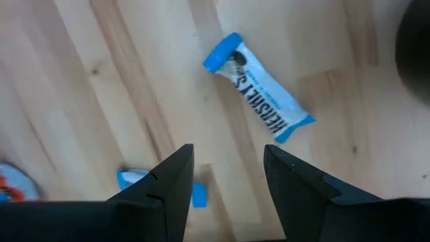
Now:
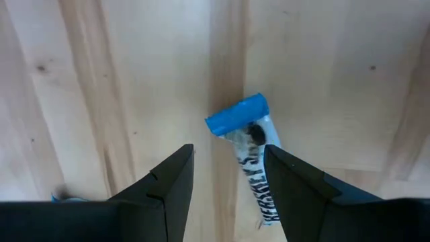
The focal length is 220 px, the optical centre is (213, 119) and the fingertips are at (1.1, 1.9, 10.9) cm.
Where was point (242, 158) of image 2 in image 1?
[236, 81]
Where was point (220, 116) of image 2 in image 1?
[211, 56]
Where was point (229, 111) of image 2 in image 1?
[216, 52]
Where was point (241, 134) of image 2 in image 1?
[228, 62]
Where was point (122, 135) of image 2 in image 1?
[154, 104]
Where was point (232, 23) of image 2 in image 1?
out of view
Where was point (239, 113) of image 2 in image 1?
[223, 50]
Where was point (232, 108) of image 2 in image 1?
[217, 48]
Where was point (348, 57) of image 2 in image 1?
out of view
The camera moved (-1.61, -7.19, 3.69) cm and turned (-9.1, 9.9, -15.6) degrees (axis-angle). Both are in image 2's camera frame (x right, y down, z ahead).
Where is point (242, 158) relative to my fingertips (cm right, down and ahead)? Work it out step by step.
Same point in image 1: (236, 81)
Lens distortion: small
Without the rotation = (236, 81) rotated by (9.1, -9.9, 15.6) degrees = (213, 47)
Shift in y = 47 - 158 = -111 px
Pixels from centre = 47 - 119 = -72 px
Depth = (focal length × move down - pixels from centre × move ahead) / shift = (220 × (-7.19) - (-72) × 3.69) / (-111) = (-1581.8 - (-265.68)) / (-111) = -1316.12 / (-111) = 11.9 cm
Right of the camera = (x - centre x) × depth / focal length = (242 - 213) × 11.9 / 220 = 1.6 cm
Down from the camera = (y - centre y) × depth / focal length = (158 - 119) × 11.9 / 220 = 2.1 cm
Offset = (right, down, depth) - fingertips = (1.6, 2.1, 11.9) - (1.1, 1.9, 10.9) = (0.5, 0.2, 1.0) cm
Between the fingers? maybe
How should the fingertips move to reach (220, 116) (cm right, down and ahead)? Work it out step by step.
Same point in image 1: (211, 56)
Lens distortion: small
Without the rotation = (211, 56) rotated by (9.1, -9.9, 15.6) degrees = (195, 12)
Shift in y = 12 - 116 = -104 px
Pixels from centre = 12 - 119 = -107 px
Depth = (focal length × move down - pixels from centre × move ahead) / shift = (220 × (-7.19) - (-107) × 3.69) / (-104) = (-1581.8 - (-394.83)) / (-104) = -1186.97 / (-104) = 11.4 cm
Right of the camera = (x - centre x) × depth / focal length = (220 - 213) × 11.4 / 220 = 0.4 cm
Down from the camera = (y - centre y) × depth / focal length = (116 - 119) × 11.4 / 220 = -0.2 cm
Offset = (right, down, depth) - fingertips = (0.4, -0.2, 11.4) - (1.1, 1.9, 10.9) = (-0.7, -2.1, 0.5) cm
Between the fingers? maybe
